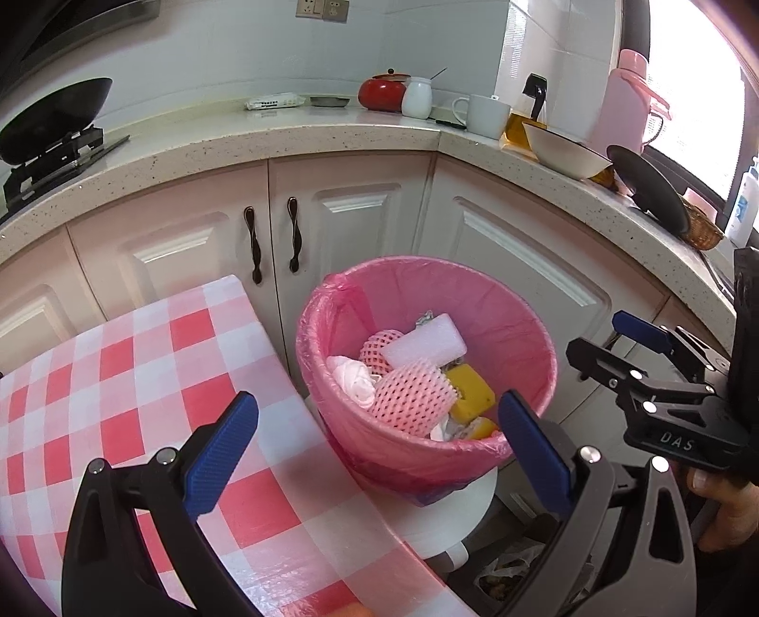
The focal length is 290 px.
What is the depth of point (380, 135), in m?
0.360
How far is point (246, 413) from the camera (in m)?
0.091
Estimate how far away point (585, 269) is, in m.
0.320
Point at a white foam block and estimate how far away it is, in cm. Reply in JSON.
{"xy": [425, 339], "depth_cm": 31.6}
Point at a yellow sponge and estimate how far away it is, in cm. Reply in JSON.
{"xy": [467, 392], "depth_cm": 32.4}
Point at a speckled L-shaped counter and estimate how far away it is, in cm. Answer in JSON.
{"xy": [293, 138], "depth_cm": 29.7}
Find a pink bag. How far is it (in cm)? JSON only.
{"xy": [512, 332], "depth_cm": 30.9}
